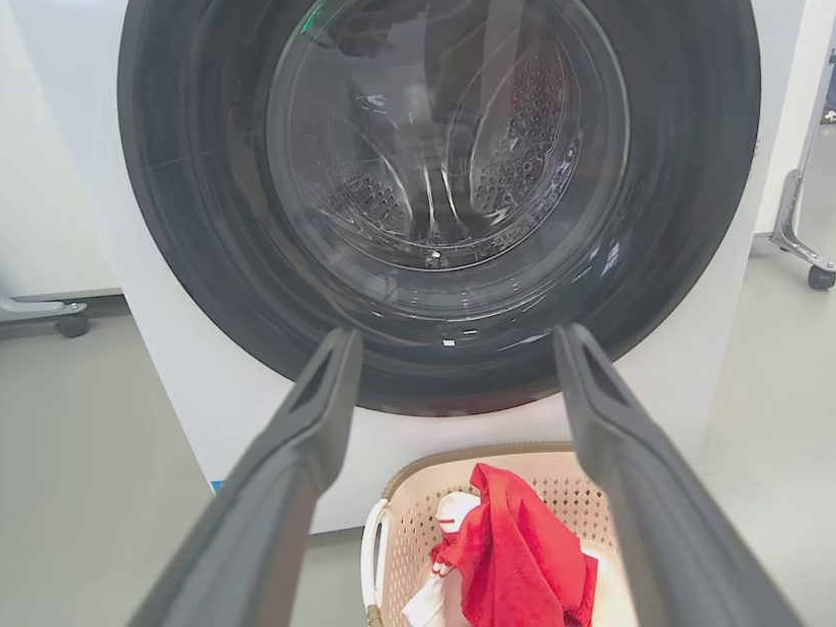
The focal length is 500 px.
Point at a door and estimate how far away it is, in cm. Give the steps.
Position in the image: (205, 152)
Opposite edges: (126, 157), (741, 157)
Span in the image = 741 - 126 = 615 px
True span: about 43.2 cm
Distance from the camera = focal length * true span / span in the image = 500 * 43.2 / 615 = 35.1 cm
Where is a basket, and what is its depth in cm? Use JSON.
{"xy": [408, 515], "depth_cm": 47.1}
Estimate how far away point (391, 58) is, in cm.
37.5
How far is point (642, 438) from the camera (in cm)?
7.2
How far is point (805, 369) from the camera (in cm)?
78.1
